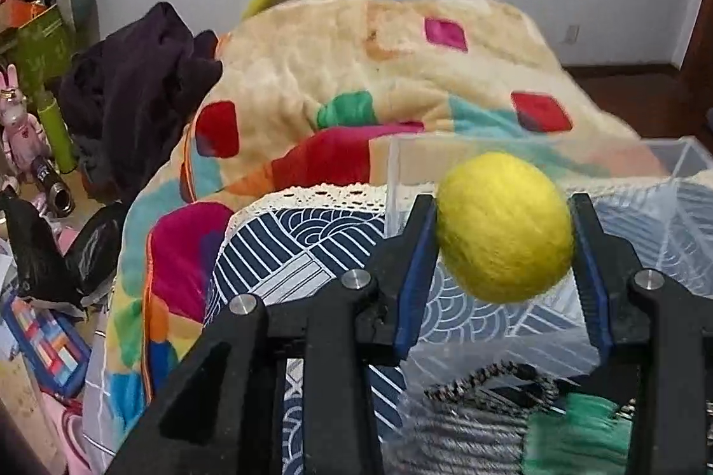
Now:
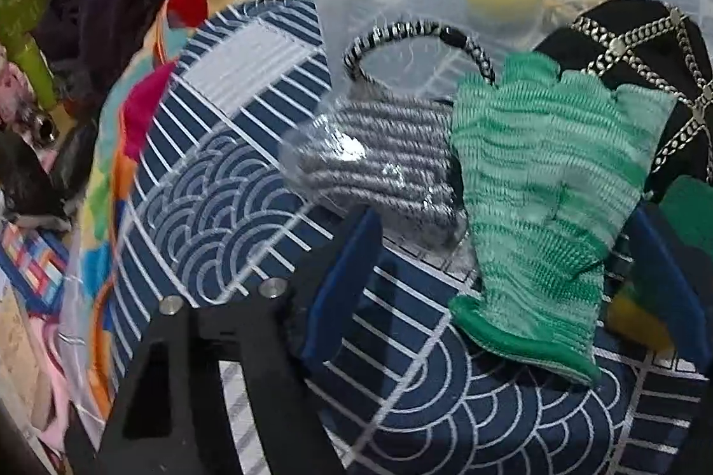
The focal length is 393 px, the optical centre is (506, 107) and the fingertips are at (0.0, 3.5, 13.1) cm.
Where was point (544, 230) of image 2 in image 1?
out of view
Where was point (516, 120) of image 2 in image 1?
[581, 460]
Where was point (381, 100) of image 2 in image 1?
[459, 419]
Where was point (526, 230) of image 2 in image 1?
out of view
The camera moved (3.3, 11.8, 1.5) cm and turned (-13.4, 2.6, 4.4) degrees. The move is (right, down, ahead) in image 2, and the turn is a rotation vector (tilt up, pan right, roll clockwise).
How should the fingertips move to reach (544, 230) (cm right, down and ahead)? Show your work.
Match in image 1: out of view, so can't triangulate
Depth by eye: about 11.2 cm
Right of the camera: about 1.1 cm
Down from the camera: about 3.7 cm
From the fingertips = (right, down, depth) - fingertips = (1.1, 3.7, 11.2) - (0.0, 3.5, 13.1) = (1.1, 0.2, -1.9) cm
Would the fingertips close on that exact spot? yes
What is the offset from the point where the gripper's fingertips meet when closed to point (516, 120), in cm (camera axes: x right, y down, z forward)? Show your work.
Match in image 1: (581, 460)
Lens distortion: too large to triangulate
Depth by eye: about 13.5 cm
Right of the camera = (x - centre x) * depth / focal length = (516 - 506) * 13.5 / 393 = 0.3 cm
Down from the camera = (y - centre y) * depth / focal length = (120 - 107) * 13.5 / 393 = 0.4 cm
From the fingertips = (right, down, depth) - fingertips = (0.3, 0.4, 13.5) - (0.0, 3.5, 13.1) = (0.3, -3.1, 0.4) cm
Would the fingertips close on that exact spot? no
